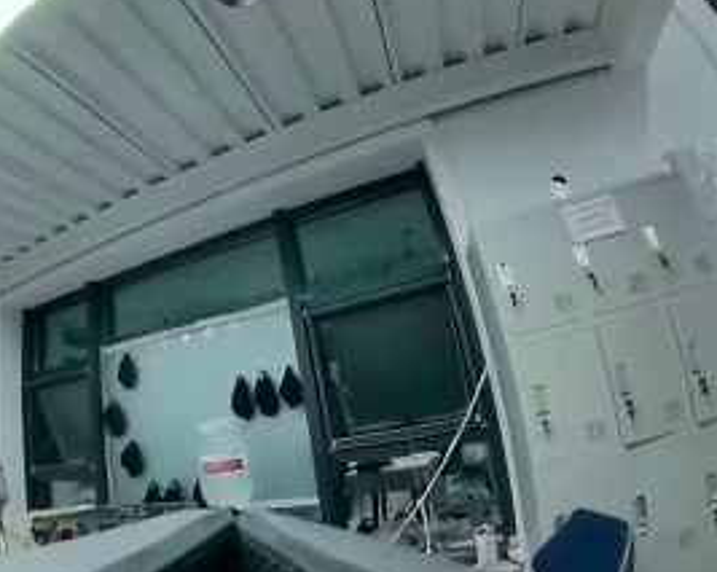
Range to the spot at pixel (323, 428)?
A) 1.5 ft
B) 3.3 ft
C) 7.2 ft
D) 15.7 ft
C)

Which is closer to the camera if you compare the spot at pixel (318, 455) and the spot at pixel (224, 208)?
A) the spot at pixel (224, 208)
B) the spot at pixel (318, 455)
B)

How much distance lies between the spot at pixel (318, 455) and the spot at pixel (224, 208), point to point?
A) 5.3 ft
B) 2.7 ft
A)

